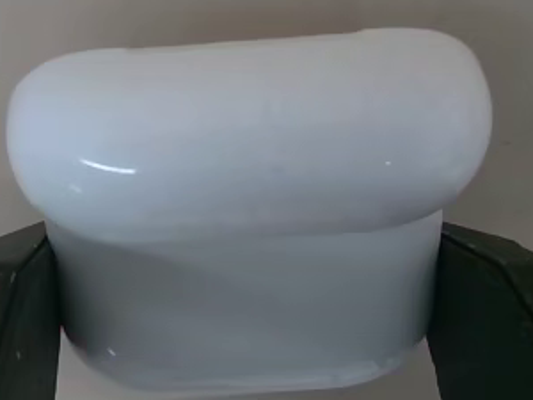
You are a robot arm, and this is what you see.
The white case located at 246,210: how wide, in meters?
Around 0.05 m across.
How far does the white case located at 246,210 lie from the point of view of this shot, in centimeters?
It's 7 cm away.
